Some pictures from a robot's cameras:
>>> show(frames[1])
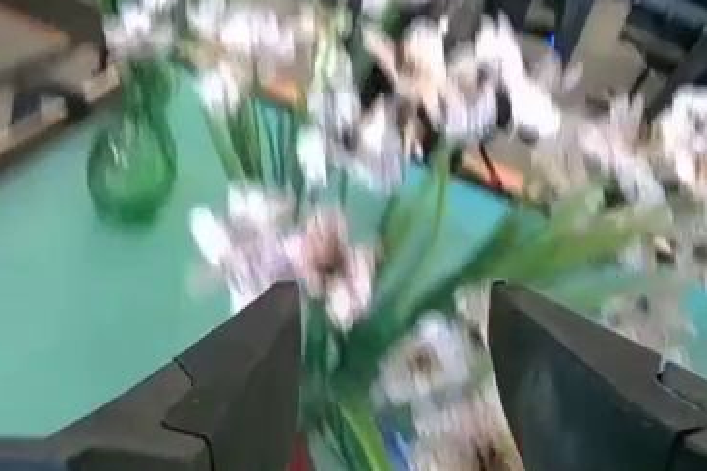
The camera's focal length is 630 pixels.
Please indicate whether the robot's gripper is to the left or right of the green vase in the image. right
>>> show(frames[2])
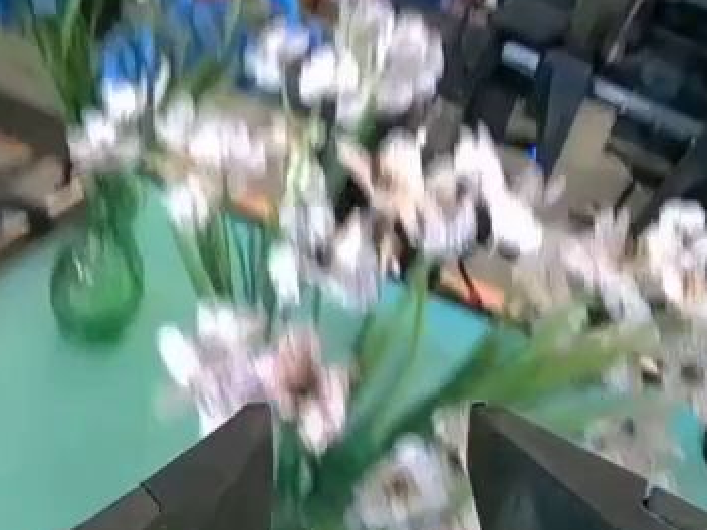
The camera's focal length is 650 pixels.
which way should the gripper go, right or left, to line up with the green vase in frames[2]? left
